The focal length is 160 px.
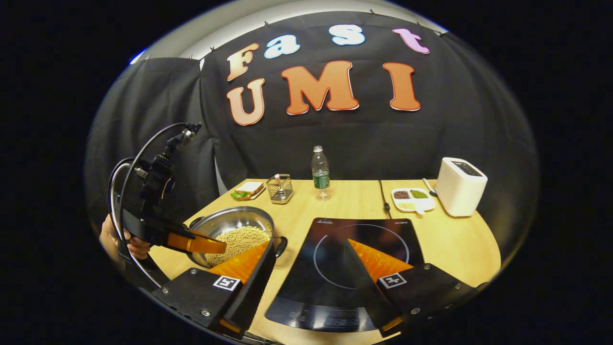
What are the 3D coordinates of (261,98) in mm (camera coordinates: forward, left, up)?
(641, 211, 493)

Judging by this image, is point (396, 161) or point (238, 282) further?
point (396, 161)

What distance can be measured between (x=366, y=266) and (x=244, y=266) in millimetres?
85

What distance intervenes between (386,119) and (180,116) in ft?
3.930

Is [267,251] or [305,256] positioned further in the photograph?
[305,256]

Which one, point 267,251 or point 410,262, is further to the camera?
point 410,262

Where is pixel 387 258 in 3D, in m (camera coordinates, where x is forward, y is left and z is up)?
(0.093, -0.061, -0.060)

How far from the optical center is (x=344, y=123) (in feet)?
1.988

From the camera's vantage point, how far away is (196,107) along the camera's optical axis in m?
0.734

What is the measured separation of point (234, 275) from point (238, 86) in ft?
3.018

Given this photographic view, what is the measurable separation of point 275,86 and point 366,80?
40.5cm

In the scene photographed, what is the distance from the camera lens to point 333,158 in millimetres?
710

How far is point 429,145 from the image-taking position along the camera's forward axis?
20.48 inches

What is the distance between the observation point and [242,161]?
929mm

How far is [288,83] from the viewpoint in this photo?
22.04 inches

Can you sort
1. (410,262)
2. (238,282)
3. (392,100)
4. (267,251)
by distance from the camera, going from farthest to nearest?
(392,100) → (410,262) → (267,251) → (238,282)

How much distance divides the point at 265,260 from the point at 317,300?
20.4 centimetres

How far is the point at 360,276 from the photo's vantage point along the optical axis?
0.086 metres

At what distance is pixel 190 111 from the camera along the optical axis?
0.722 meters

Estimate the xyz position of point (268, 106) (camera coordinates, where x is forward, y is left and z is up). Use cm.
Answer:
(65.7, 17.5, 44.4)

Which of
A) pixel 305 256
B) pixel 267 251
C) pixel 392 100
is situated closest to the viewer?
pixel 267 251

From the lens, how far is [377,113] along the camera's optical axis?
538mm

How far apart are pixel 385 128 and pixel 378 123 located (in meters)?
0.037
